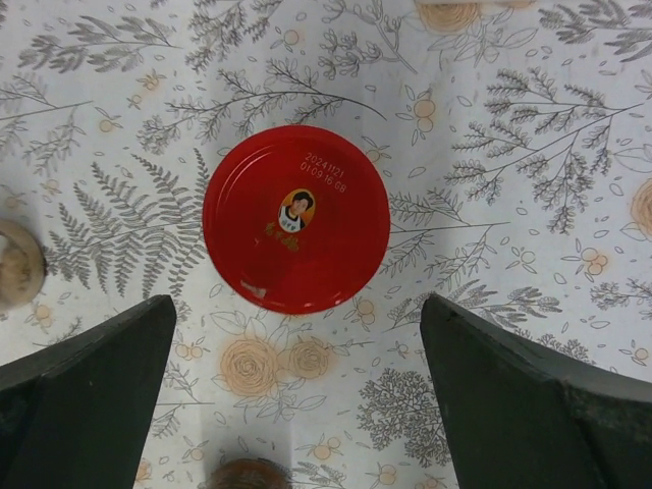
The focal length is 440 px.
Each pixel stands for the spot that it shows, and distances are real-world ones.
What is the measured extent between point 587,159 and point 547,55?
0.219ft

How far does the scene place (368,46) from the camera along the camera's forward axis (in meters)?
0.27

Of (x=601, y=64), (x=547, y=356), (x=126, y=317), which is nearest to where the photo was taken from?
(x=547, y=356)

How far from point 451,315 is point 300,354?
18.8 centimetres

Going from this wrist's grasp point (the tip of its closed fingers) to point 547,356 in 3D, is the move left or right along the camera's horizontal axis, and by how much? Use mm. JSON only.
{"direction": "right", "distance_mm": 57}

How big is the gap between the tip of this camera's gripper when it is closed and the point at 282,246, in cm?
2.0

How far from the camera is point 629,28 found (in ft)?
0.88

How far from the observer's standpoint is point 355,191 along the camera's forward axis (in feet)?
0.48

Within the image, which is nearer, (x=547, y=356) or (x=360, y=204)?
(x=547, y=356)

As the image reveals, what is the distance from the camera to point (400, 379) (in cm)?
29.4

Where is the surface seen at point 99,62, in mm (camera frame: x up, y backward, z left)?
(120, -280, 149)

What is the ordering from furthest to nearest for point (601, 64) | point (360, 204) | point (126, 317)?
point (601, 64) > point (360, 204) > point (126, 317)

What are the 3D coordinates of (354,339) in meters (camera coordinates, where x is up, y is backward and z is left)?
(-0.063, -0.293, -0.018)

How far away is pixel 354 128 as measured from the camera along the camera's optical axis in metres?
0.28

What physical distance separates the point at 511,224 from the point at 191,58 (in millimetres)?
229

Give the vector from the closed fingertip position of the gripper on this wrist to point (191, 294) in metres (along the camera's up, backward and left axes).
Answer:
(-0.014, -0.144, 0.081)

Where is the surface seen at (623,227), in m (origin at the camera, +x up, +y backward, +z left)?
(0.010, -0.280, -0.182)

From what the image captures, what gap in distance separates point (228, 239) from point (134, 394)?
0.06 metres

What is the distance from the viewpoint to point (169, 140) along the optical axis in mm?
283

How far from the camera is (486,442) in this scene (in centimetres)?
10.0

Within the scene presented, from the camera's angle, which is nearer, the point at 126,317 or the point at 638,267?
the point at 126,317

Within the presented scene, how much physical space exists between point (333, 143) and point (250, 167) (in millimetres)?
29

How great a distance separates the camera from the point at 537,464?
79 millimetres

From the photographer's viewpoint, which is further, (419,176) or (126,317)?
(419,176)

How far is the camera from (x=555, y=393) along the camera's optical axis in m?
0.07

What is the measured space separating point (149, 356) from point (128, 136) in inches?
8.15

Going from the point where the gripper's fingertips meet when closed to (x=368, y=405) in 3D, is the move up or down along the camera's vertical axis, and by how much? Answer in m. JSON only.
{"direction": "down", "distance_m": 0.089}
